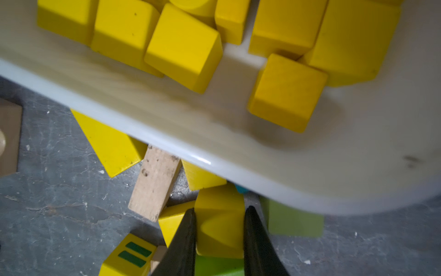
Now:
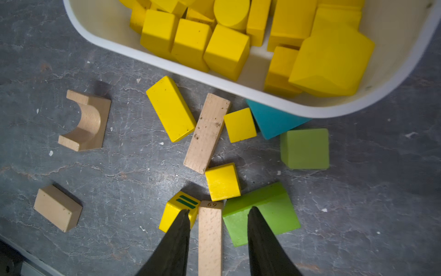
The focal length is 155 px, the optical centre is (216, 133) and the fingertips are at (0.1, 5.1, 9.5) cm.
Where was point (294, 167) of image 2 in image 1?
[275, 233]
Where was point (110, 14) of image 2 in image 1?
out of view
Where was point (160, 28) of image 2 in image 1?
[70, 3]
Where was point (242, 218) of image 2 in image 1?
out of view
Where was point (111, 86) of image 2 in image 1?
[19, 86]
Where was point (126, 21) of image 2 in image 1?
out of view
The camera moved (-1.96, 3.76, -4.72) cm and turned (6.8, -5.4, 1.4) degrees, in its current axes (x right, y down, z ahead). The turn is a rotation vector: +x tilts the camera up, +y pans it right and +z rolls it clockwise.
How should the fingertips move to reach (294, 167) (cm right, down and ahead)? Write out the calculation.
Match in image 1: (275, 233)
Lens distortion: small
With the camera's turn undone = (275, 233) rotated by (-6.8, 5.4, -1.4) degrees = (302, 265)
Disparity in y = 265 − 167 = 98 px
Pixels from centre = 265 − 133 = 132 px
Depth = (focal length × move down − pixels from centre × move ahead) / disparity = (155 × 3.76 − 132 × (-4.72)) / 98 = (582.8 − (-623.04)) / 98 = 1205.84 / 98 = 12.3 cm
Right of the camera ≈ 6.2 cm
Down from the camera ≈ 2.5 cm
From the fingertips = (right, down, depth) − fingertips = (6.2, 2.5, 12.3) − (0.1, 5.1, 9.5) = (6.1, -2.6, 2.8) cm
Between the fingers? no
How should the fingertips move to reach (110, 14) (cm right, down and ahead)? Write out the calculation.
Match in image 1: out of view, so can't triangulate
Depth ≈ 15.3 cm
Right of the camera ≈ -10.6 cm
Down from the camera ≈ -11.0 cm
From the fingertips = (right, down, depth) − fingertips = (-10.6, -11.0, 15.3) − (0.1, 5.1, 9.5) = (-10.7, -16.1, 5.8) cm
Between the fingers? no
